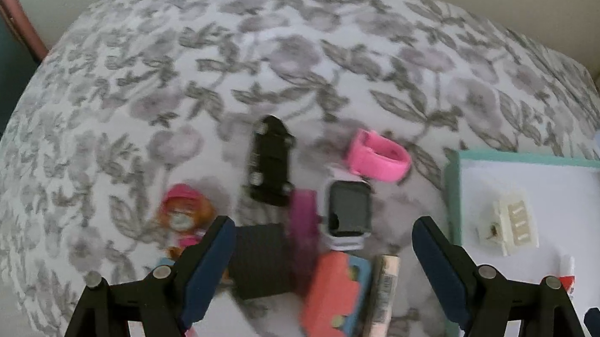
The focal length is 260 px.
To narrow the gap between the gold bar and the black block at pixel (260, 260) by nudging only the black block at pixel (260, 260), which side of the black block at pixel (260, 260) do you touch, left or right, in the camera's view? left
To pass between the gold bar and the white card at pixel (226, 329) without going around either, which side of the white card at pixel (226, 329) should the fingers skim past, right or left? right
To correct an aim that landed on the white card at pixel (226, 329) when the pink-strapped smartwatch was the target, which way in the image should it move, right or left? right
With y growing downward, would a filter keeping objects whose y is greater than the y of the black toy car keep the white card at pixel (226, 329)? yes
